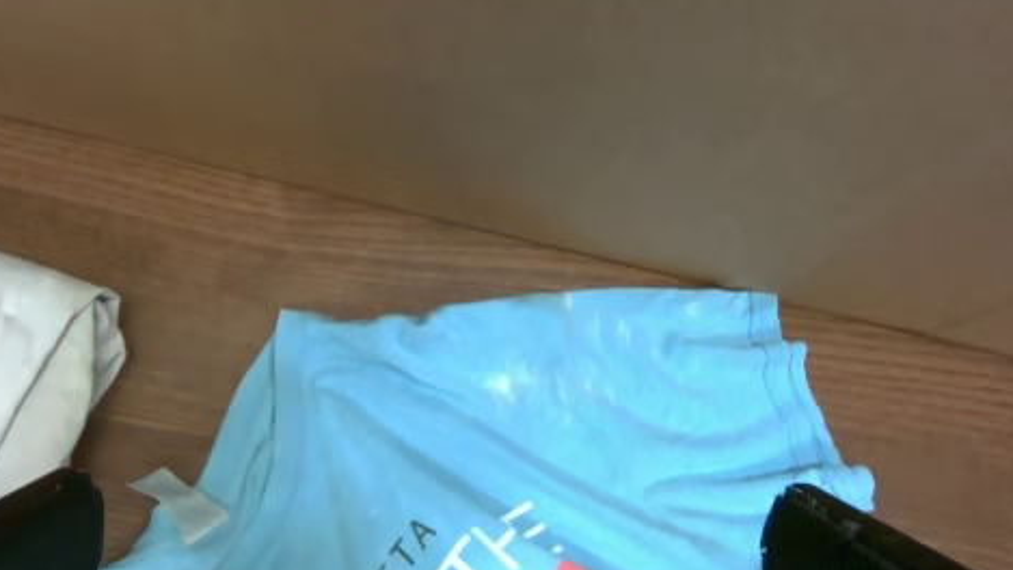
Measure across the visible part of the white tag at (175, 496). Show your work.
Actual span ≈ 4.5 cm
Opposite edges: (153, 474), (210, 530)
Apparent span = √((210 − 153)² + (530 − 474)²) = 80 px
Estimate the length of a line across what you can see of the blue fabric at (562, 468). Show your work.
Actual span ≈ 38.0 cm
Opposite edges: (208, 468), (847, 468)
Apparent span = 847 − 208 = 639 px
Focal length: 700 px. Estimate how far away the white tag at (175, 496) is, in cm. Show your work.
Depth = focal length × actual span / apparent span = 700 × 4.5 / 80 = 39.4 cm
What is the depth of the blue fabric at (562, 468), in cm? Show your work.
Depth = focal length × actual span / apparent span = 700 × 38.0 / 639 = 41.6 cm
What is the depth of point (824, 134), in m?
0.286
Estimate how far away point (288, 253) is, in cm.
44.0
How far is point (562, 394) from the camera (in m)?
0.424
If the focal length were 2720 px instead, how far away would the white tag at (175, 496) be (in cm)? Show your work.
Depth = focal length × actual span / apparent span = 2720 × 4.5 / 80 = 153.0 cm
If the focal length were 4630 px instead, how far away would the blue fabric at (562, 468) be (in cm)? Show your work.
Depth = focal length × actual span / apparent span = 4630 × 38.0 / 639 = 275.3 cm
